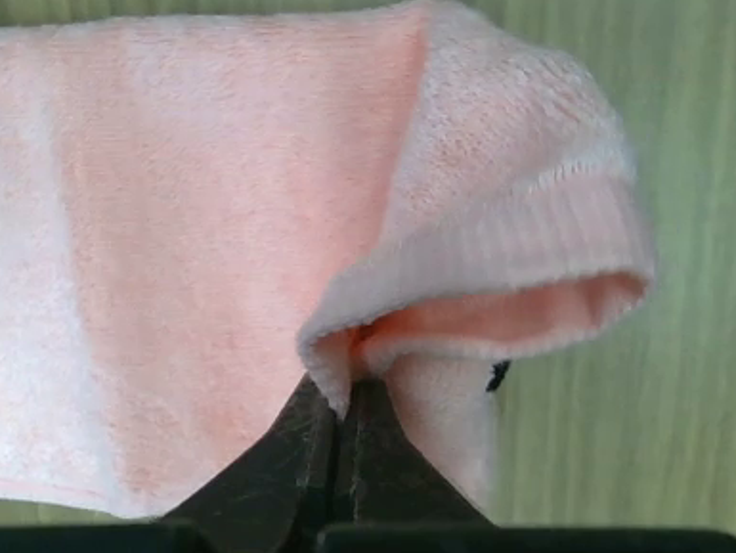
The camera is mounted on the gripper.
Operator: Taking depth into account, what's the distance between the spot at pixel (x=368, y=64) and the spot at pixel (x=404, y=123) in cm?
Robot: approximately 1.5 centimetres
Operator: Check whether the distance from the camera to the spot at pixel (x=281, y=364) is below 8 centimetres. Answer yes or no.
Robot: no
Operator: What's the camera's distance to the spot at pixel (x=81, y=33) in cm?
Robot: approximately 17.7 centimetres
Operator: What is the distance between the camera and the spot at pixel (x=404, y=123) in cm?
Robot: approximately 16.7 centimetres
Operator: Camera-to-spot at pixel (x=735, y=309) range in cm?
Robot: approximately 18.6 centimetres
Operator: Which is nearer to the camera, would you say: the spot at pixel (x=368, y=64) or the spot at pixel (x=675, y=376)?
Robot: the spot at pixel (x=368, y=64)
